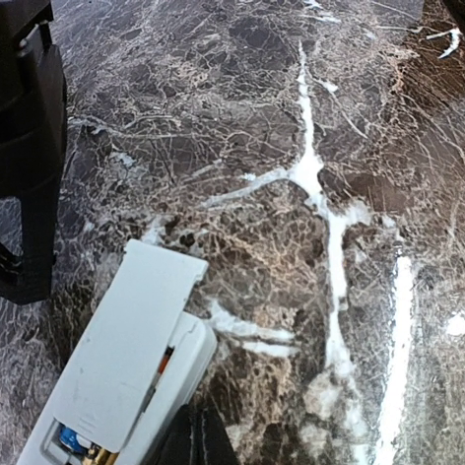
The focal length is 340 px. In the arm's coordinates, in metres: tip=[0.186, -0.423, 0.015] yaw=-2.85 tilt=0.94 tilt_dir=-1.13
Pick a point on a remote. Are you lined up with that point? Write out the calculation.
Remote: at (191, 360)
Going straight down, the gripper lands at: (202, 416)
Error right in the picture ≈ 0.002 m
Error up in the picture ≈ 0.016 m
Picture right, in the arm's axes = (cos(yaw), sin(yaw)) = (cos(-2.85), sin(-2.85)) = (-0.958, -0.287)
Picture up, in the arm's axes = (-sin(yaw), cos(yaw)) = (0.287, -0.958)
Move = error right · picture right + error up · picture up = 0.002 · (-0.958, -0.287) + 0.016 · (0.287, -0.958) = (0.003, -0.016) m
Target = tip + move = (0.186, -0.423) + (0.003, -0.016) = (0.189, -0.439) m
Distance to move = √(0.003² + (-0.016)²) = 0.016 m
Lined up (within 0.02 m)? 0.016 < 0.02, so yes
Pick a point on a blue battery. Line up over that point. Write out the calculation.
Blue battery: at (68, 437)
Going straight down, the gripper lands at: (202, 416)
Error right in the picture ≈ -0.036 m
Error up in the picture ≈ -0.008 m
Picture right, in the arm's axes = (cos(yaw), sin(yaw)) = (cos(-2.85), sin(-2.85)) = (-0.958, -0.287)
Picture up, in the arm's axes = (-sin(yaw), cos(yaw)) = (0.287, -0.958)
Move = error right · picture right + error up · picture up = -0.036 · (-0.958, -0.287) + (-0.008) · (0.287, -0.958) = (0.032, 0.018) m
Target = tip + move = (0.186, -0.423) + (0.032, 0.018) = (0.218, -0.405) m
Distance to move = √(0.032² + 0.018²) = 0.037 m
Lined up to begin with (within 0.02 m)? 0.037 ≥ 0.02, so no
